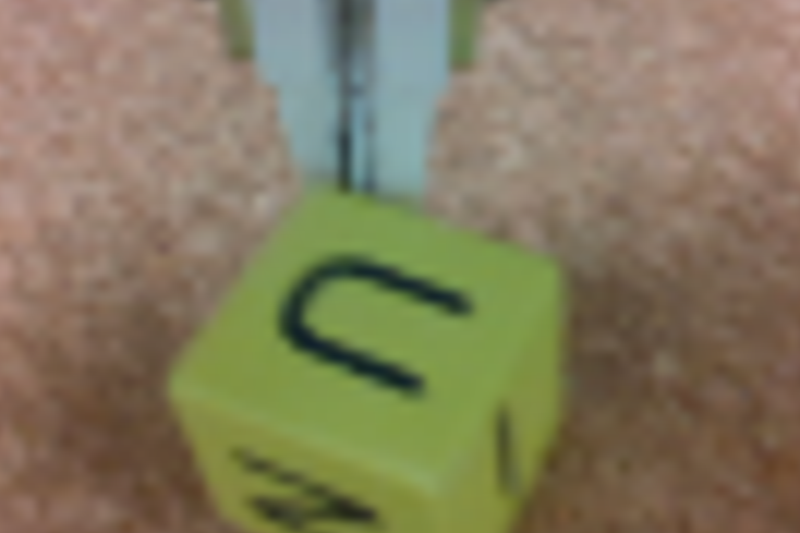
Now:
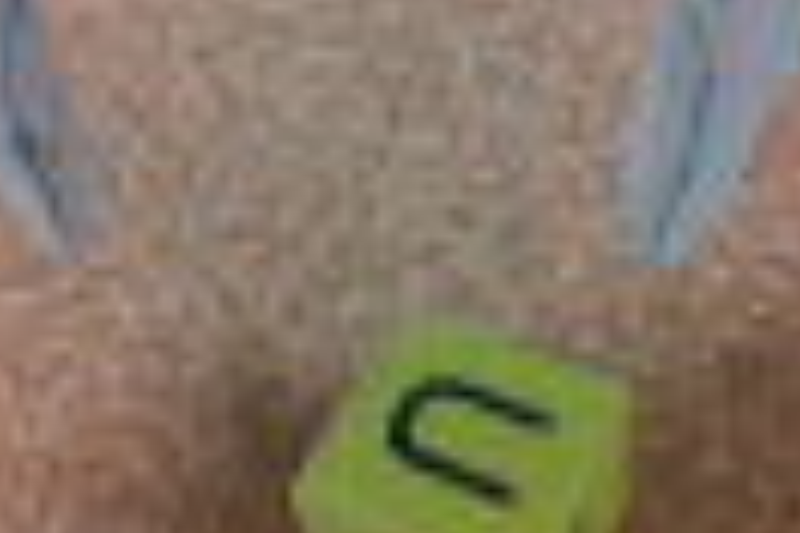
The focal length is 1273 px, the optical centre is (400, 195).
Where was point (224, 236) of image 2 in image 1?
[126, 128]
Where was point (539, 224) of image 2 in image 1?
[476, 112]
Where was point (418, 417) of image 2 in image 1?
[314, 301]
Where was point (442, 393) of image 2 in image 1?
[341, 273]
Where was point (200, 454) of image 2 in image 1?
[88, 362]
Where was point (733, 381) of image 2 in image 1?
[687, 278]
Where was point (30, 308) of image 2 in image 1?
out of view
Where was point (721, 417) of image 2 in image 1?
[672, 316]
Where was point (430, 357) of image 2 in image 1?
[334, 236]
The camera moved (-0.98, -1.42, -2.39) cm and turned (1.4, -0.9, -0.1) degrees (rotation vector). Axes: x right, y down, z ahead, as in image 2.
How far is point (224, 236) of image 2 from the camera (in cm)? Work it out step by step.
Match in image 1: (126, 128)
Lens distortion: small
With the camera's turn undone = (126, 128) rotated by (-1.4, 0.9, 0.1) degrees = (147, 159)
Disparity in x = 147 − 224 = -77 px
Pixels from centre = 147 − 400 = -253 px
Depth = (focal length × move right − pixels from centre × move ahead) ÷ disparity = (1273 × (-0.98) − (-253) × (-2.39)) ÷ (-77) = (-1247.54 − 604.67) ÷ (-77) = -1852.21 ÷ (-77) = 24.1 cm
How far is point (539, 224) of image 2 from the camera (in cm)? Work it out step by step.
Match in image 1: (476, 112)
Lens distortion: small
With the camera's turn undone = (476, 112) rotated by (-1.4, 0.9, 0.1) degrees = (496, 143)
Disparity in y = 143 − 224 = -81 px
Pixels from centre = 143 − 195 = -52 px
Depth = (focal length × move down − pixels from centre × move ahead) ÷ disparity = (1273 × (-1.42) − (-52) × (-2.39)) ÷ (-81) = (-1807.66 − 124.28) ÷ (-81) = -1931.94 ÷ (-81) = 23.9 cm
